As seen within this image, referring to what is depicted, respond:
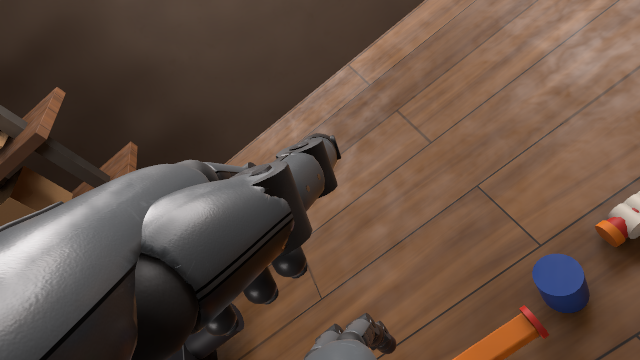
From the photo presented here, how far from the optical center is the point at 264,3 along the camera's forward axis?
1.987m

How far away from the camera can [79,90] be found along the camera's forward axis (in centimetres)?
194.4

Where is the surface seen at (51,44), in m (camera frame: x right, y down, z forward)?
(-1.196, -0.604, 1.800)

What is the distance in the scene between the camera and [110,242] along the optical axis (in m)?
0.076

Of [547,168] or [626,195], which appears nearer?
[626,195]

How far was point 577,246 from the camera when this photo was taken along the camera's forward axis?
0.480 meters

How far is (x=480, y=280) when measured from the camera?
0.520 m

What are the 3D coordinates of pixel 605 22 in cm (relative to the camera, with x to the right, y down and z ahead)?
(45.5, -25.1, 64.5)

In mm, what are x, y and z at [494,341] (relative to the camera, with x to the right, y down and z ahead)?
(143, 132, 331)

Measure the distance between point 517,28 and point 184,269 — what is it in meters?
0.827

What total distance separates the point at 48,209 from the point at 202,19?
2.066 metres

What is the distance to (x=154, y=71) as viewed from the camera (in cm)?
200.4

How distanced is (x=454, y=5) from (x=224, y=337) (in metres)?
0.821

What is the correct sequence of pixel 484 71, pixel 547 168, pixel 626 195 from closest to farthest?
1. pixel 626 195
2. pixel 547 168
3. pixel 484 71

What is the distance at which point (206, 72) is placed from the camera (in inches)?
82.19

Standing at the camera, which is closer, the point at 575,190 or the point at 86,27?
the point at 575,190

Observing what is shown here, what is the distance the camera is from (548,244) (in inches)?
19.67

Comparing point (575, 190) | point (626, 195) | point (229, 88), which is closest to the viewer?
point (626, 195)

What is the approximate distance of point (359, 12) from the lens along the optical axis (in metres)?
2.165

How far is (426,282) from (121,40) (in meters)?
1.874

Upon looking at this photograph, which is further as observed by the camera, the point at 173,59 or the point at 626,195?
the point at 173,59

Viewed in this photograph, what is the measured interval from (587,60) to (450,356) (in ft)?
1.609

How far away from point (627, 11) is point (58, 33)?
203.8cm
